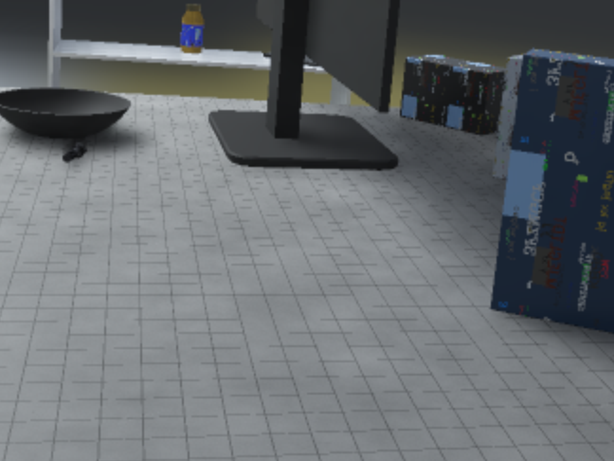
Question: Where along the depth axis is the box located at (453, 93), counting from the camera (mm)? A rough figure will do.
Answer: 1196

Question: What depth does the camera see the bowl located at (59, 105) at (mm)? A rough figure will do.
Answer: 1076

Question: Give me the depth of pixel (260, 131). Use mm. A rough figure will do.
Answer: 1059

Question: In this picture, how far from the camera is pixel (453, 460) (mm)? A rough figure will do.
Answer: 470

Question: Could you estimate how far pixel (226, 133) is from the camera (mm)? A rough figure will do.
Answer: 1037

